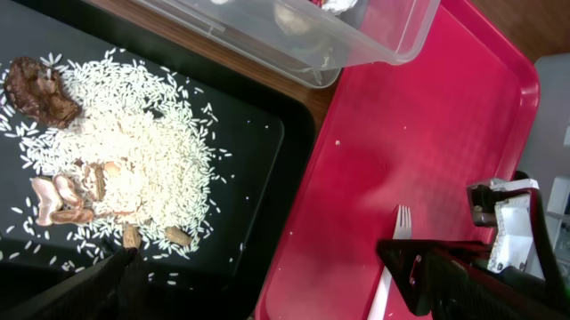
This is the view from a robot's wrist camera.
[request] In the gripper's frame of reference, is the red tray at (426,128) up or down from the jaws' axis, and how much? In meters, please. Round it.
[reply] Down by 0.04 meters
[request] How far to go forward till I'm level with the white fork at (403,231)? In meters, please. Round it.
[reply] Around 0.19 meters
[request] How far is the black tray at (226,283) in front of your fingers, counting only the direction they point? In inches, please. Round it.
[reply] Around 4 inches
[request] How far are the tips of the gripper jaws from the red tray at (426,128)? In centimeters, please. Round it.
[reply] Around 29 centimeters
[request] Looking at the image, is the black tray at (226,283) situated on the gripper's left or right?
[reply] Left
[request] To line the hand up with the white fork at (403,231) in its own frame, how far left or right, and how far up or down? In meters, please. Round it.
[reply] Right by 0.13 meters, down by 0.15 meters
